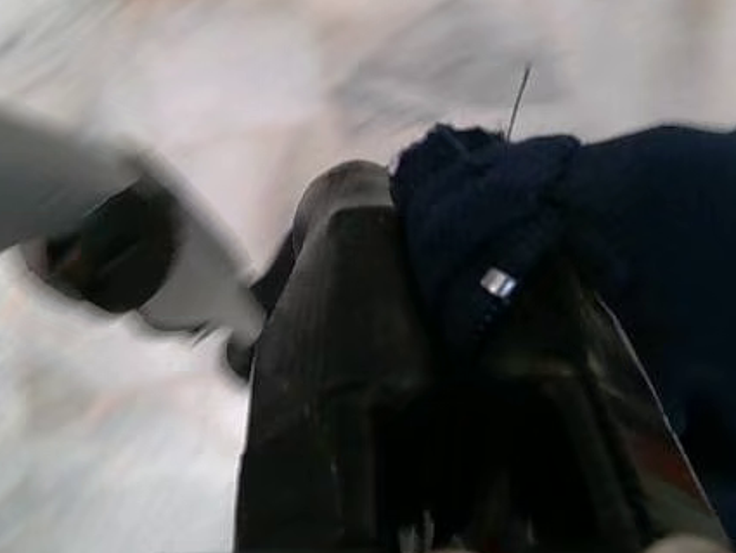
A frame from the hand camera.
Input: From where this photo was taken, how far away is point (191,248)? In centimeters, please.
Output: 41.4 centimeters
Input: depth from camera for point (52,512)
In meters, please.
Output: 0.913 meters
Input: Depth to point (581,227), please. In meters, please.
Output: 0.070 meters
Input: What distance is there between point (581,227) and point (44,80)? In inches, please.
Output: 42.3 inches
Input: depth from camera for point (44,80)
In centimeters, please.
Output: 98.0 centimeters
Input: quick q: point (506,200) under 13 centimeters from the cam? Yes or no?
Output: Yes
